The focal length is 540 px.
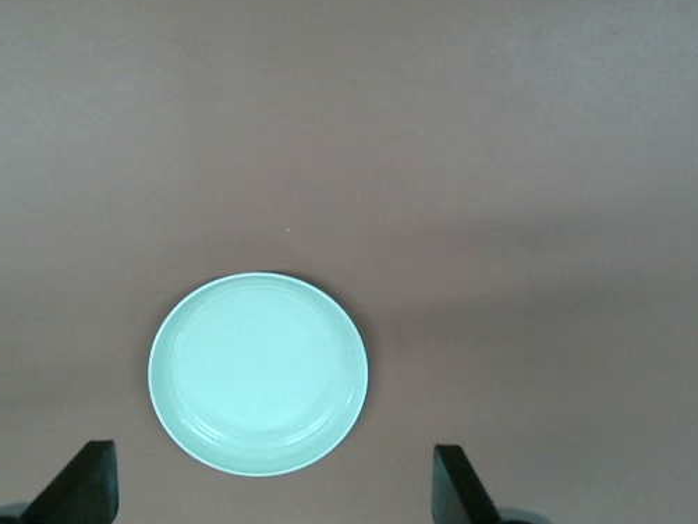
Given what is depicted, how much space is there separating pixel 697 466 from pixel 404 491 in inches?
11.84

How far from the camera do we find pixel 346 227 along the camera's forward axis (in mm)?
487

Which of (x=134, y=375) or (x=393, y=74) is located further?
(x=134, y=375)

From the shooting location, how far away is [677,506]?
0.578 meters

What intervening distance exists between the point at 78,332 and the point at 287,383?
0.200 metres

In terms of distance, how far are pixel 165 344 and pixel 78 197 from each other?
0.151m

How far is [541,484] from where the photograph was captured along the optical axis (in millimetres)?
560

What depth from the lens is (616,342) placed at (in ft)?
1.752

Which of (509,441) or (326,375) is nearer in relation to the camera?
(326,375)

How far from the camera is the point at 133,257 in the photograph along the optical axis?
47.4 centimetres

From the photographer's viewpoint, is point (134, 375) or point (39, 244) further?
point (134, 375)

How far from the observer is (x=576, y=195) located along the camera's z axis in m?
0.501

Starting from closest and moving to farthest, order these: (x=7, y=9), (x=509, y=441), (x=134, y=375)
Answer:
(x=7, y=9) < (x=134, y=375) < (x=509, y=441)

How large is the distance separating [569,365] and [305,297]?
26.5 centimetres

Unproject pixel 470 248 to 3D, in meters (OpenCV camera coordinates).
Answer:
(0.110, -0.012, 0.502)

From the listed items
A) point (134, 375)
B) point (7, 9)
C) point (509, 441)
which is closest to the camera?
point (7, 9)

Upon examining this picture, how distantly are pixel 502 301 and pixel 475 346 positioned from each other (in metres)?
0.049

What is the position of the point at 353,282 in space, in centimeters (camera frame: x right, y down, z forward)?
(0.3, 1.8, 49.8)

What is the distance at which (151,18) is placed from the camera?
1.424 ft

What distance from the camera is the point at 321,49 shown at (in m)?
0.453

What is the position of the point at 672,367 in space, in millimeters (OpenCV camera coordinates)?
(315, 103, 545)

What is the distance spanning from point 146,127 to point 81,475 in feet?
1.258

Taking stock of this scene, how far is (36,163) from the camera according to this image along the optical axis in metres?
0.449
